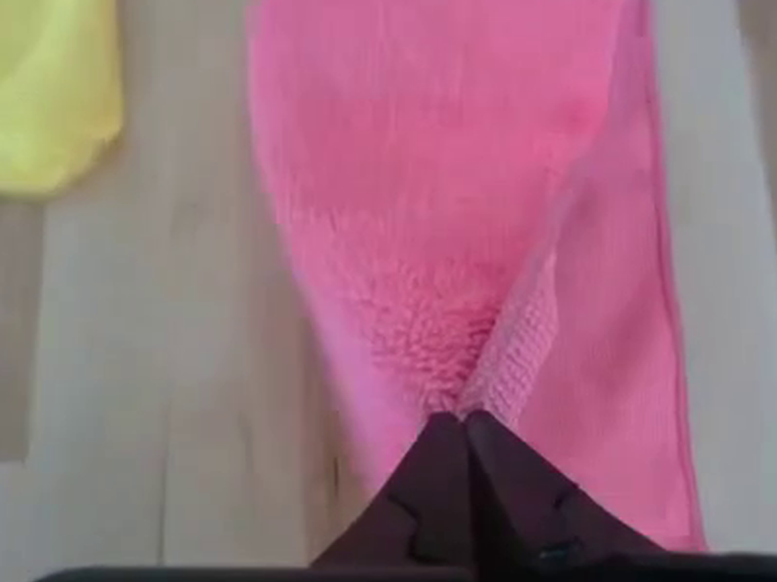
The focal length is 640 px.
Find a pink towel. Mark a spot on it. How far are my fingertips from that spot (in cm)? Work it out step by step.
Where the fingertips would meet: pixel (449, 438), depth ~ 10.9 cm
Pink towel: pixel (452, 88), depth ~ 21.7 cm
Ahead = object depth - fingertip depth = 21.7 - 10.9 = 10.8 cm
Right of the fingertips ~ 1.2 cm
Down from the fingertips ~ -10.1 cm
Distance = sqrt(ahead**2 + right**2 + down**2) = sqrt(10.8**2 + 1.2**2 + (-10.1)**2) = 14.8 cm
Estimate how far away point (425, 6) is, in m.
0.23
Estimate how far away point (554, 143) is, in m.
0.22
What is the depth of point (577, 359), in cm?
20.6
